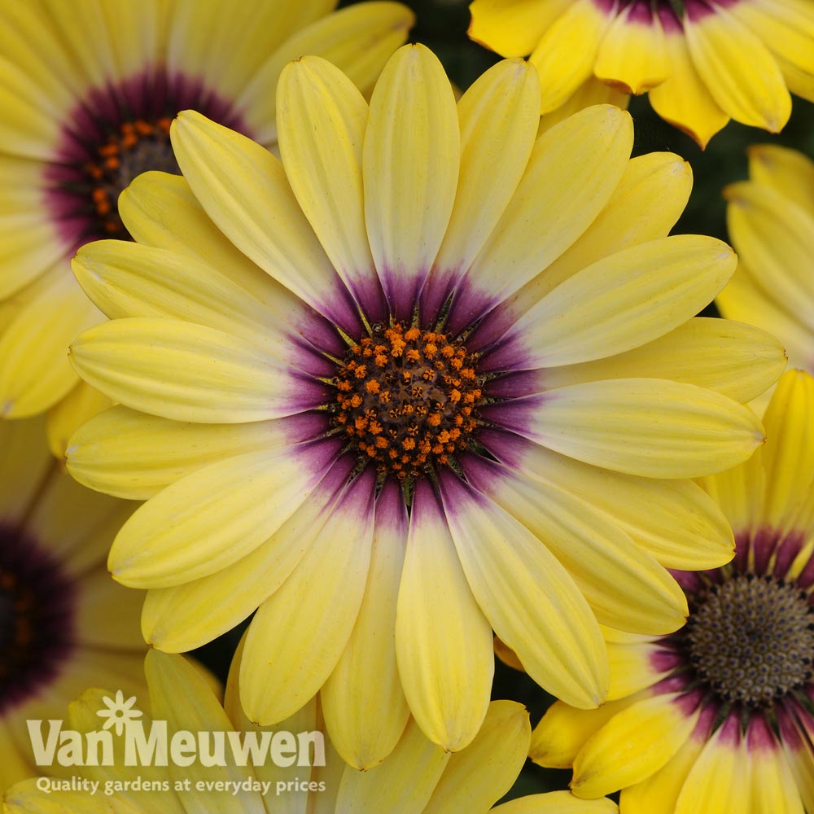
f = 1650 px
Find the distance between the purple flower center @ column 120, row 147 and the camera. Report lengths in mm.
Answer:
171 mm
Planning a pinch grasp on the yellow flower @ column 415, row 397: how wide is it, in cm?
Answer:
5.9 cm
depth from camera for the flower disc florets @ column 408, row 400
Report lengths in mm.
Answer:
148 mm
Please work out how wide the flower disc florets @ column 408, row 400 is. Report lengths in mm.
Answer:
14 mm
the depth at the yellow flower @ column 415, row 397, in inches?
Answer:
5.8 in
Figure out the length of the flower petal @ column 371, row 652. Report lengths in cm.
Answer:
2.4 cm
